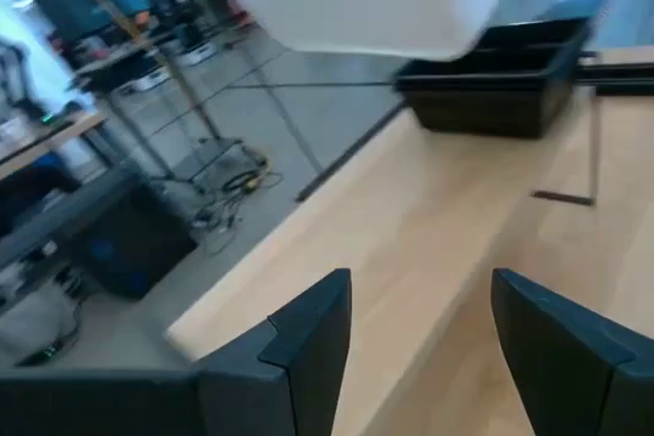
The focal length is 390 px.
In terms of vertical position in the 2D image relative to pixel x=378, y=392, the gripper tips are further up.
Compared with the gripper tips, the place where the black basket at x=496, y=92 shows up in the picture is higher.
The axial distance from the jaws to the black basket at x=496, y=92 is 24.3 cm.
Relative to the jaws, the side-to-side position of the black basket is 8.1 cm to the right.
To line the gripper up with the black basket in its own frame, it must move 4.5 cm up.
